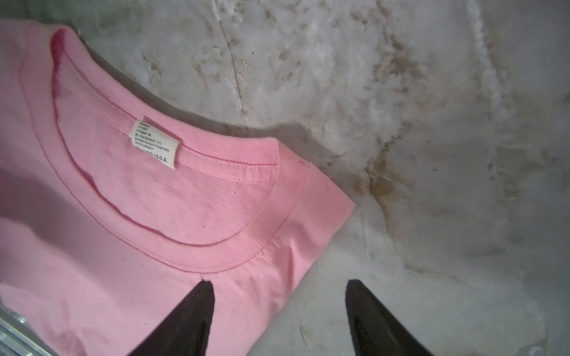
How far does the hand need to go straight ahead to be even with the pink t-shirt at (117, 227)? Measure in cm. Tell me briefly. Roughly 5.3 centimetres.
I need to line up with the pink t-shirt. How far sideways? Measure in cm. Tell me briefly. 12.2 centimetres to the left, approximately.
